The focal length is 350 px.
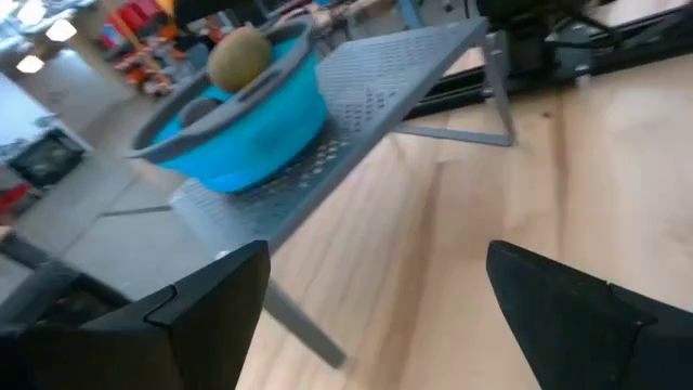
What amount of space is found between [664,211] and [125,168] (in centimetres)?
563.7

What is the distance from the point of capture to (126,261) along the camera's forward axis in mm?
2802

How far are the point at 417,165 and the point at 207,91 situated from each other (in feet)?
0.910

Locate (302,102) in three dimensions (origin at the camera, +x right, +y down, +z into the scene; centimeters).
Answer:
(-3.7, -7.6, 27.8)

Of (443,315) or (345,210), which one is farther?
(345,210)

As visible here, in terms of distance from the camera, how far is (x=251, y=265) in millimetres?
91

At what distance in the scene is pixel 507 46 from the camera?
0.456 metres

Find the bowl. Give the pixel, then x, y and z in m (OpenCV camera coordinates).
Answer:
[255, 120], at (-0.067, -0.055, 0.249)

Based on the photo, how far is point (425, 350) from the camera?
29.8cm

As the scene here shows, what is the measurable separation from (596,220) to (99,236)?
429.7 cm

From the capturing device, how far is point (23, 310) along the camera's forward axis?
1.731 meters

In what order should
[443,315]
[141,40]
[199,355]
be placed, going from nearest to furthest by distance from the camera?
[199,355], [443,315], [141,40]

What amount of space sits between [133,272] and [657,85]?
3020mm

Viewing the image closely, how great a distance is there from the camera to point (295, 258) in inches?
18.68

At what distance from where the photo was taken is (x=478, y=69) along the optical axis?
539 mm

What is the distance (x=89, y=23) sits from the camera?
3.937m

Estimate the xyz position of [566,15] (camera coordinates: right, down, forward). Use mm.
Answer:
(269, -226, 429)

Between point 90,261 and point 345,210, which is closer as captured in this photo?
point 345,210
